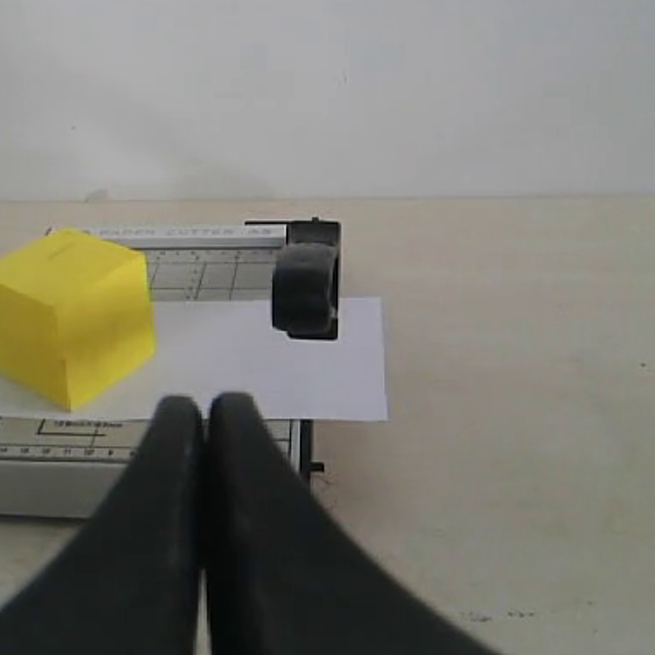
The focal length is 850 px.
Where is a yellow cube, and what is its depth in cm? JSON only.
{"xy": [68, 314], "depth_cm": 39.3}
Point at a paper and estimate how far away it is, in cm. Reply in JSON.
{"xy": [218, 345], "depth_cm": 45.4}
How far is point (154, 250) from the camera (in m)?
0.558
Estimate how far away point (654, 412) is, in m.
0.438
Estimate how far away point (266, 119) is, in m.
0.683
